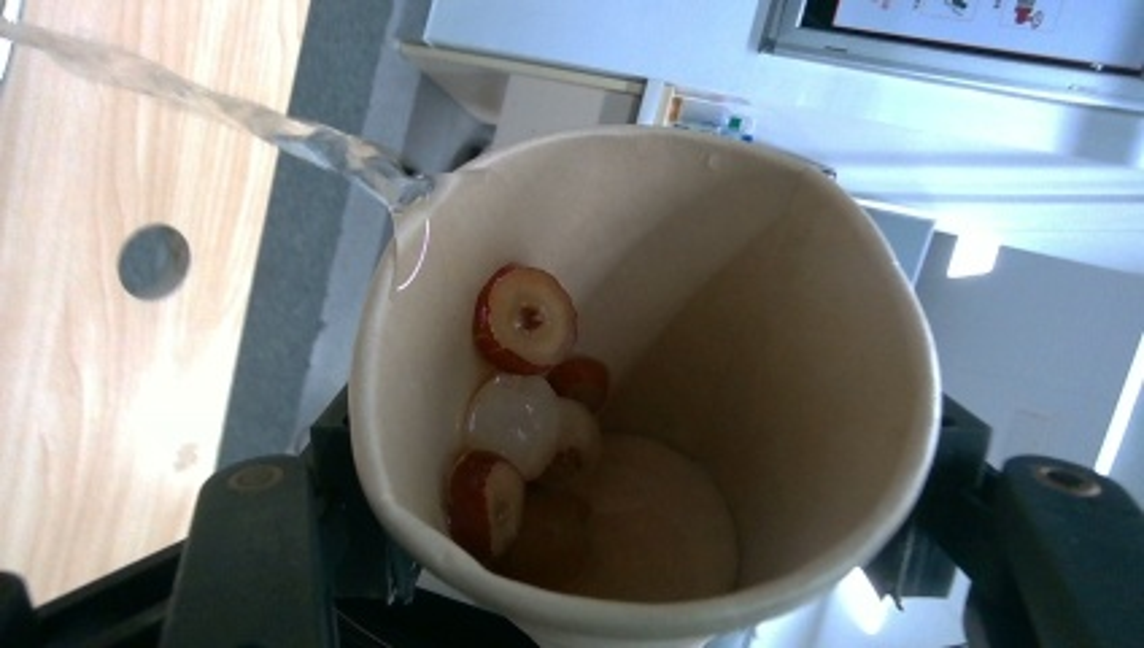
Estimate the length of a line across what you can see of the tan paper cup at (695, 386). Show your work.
Real size ≈ 6.9 cm
Opposite edges: (352, 386), (937, 386)
Size in pixels = 937 − 352 = 585 px
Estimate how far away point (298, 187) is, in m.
1.330
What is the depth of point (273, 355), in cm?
140.6
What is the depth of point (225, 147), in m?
0.400
